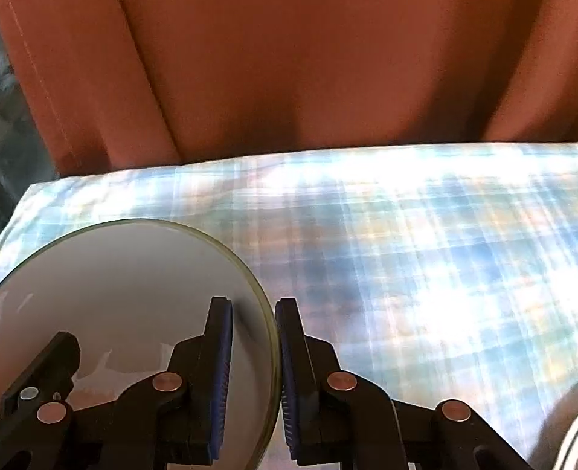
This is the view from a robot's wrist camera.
The point at (326, 53) and the point at (453, 64): distance, in centimeters? Leave out the unit. 15.9
Camera distance of the point at (63, 220), in centimeters? Leave out the unit. 40.3
What's the distance from my viewpoint to the point at (350, 368), in centimeters? Leave out the unit. 30.3
